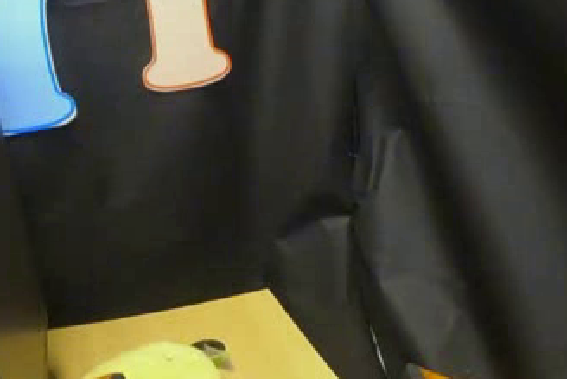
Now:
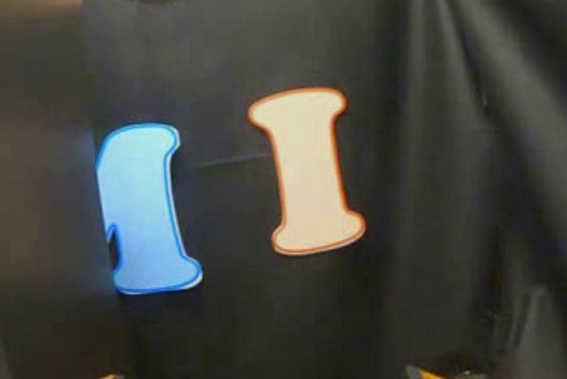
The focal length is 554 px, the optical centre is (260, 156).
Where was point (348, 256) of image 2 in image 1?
[215, 97]
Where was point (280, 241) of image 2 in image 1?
[150, 77]
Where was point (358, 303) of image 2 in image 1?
[225, 144]
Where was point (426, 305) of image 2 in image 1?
[289, 146]
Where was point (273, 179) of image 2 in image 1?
[144, 18]
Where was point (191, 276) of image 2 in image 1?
[65, 112]
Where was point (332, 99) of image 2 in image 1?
out of view
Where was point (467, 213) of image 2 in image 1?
[325, 59]
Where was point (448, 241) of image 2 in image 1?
[307, 85]
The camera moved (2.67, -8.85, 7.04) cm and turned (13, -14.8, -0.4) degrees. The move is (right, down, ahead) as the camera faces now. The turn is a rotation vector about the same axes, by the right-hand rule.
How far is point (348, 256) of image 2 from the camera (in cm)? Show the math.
Same point in image 1: (215, 97)
Lens distortion: too large to triangulate
Estimated depth ~ 96.8 cm
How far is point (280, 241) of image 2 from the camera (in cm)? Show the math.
Same point in image 1: (150, 77)
Lens distortion: too large to triangulate
Estimated depth ~ 94.4 cm
